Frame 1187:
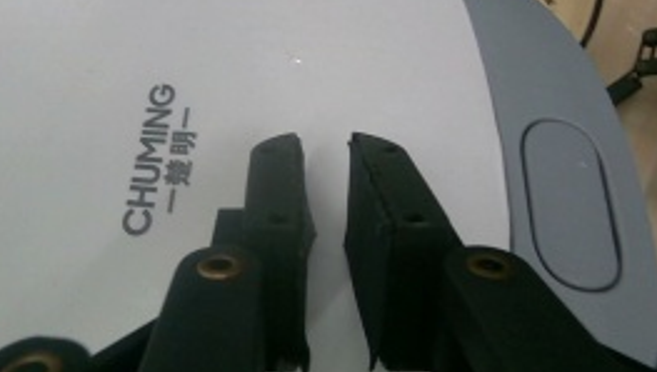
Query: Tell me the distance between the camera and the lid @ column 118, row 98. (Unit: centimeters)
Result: around 10.9 centimetres
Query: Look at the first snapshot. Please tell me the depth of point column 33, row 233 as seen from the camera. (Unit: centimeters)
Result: around 9.3 centimetres
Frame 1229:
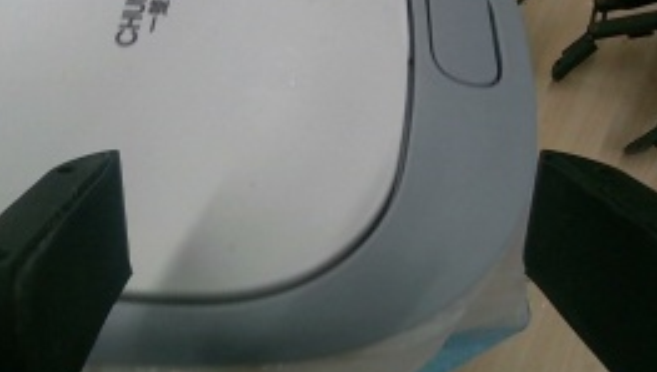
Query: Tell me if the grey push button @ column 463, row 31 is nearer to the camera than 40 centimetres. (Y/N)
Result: Y
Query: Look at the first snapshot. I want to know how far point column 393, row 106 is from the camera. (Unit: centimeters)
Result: around 11.8 centimetres
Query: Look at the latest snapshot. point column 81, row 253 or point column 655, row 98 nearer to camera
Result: point column 81, row 253
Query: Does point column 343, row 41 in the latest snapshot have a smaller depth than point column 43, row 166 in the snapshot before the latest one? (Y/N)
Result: N
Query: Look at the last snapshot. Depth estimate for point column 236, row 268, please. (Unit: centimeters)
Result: around 12.5 centimetres
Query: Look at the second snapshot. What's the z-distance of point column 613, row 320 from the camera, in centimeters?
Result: around 8.4 centimetres
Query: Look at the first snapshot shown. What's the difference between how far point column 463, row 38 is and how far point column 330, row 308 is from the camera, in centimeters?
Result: around 4.0 centimetres
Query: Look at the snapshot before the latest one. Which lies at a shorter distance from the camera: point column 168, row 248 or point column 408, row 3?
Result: point column 168, row 248
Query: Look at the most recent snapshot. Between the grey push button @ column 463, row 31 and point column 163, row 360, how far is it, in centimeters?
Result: around 12.0 centimetres
